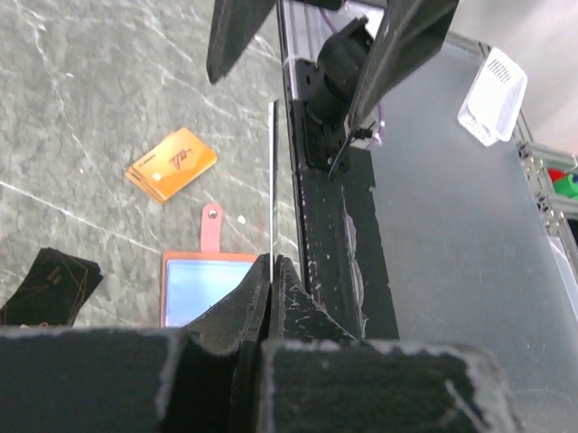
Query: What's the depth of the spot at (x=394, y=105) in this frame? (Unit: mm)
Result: roughly 682 millimetres
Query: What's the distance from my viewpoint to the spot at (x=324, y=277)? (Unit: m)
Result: roughly 0.483 metres
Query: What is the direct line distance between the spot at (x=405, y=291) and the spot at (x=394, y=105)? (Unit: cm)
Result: roughly 33.8 centimetres
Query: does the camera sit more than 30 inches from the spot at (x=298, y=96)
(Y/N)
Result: N
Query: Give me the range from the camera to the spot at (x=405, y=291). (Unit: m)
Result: roughly 0.524 metres
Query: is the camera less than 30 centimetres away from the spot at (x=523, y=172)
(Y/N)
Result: N
